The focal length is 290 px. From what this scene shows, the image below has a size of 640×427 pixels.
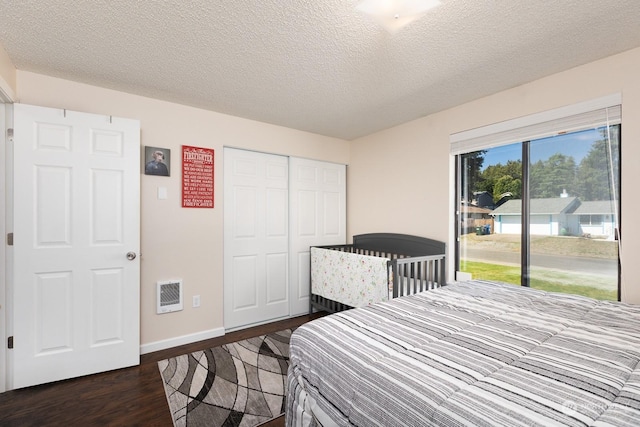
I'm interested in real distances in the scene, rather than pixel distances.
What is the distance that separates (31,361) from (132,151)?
168cm

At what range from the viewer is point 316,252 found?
3.45 meters

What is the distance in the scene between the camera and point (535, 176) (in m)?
2.39

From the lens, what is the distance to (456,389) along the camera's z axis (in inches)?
33.6

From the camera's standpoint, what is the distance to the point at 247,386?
2.08 metres

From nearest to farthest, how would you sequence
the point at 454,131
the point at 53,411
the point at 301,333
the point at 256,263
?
the point at 301,333, the point at 53,411, the point at 454,131, the point at 256,263

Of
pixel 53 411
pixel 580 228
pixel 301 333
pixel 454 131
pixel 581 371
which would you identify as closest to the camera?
pixel 581 371

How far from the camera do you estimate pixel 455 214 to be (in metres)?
2.88

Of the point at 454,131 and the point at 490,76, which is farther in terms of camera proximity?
the point at 454,131

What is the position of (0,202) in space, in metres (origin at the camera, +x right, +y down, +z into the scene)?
(-2.23, -0.08, 2.03)

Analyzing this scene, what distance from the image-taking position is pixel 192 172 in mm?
2854

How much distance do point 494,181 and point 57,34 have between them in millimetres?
3383

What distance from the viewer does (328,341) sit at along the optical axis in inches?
48.8

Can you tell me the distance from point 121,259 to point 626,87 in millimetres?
3817

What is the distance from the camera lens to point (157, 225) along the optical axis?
2.68 m

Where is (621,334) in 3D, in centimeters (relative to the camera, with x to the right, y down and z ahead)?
(127, 51, 122)

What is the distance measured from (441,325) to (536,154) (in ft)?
6.20

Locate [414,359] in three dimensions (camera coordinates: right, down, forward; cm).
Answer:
(33, 52, 103)

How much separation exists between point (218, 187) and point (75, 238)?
1.23 metres

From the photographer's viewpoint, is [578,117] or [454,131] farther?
[454,131]

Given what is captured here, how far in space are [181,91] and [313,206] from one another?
1.93 m

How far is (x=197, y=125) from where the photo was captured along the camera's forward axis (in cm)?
289
